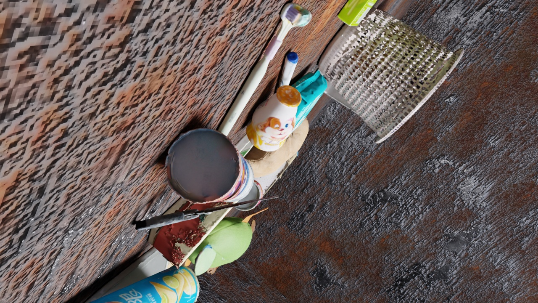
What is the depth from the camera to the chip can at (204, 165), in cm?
44.9
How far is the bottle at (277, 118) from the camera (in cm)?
55.3
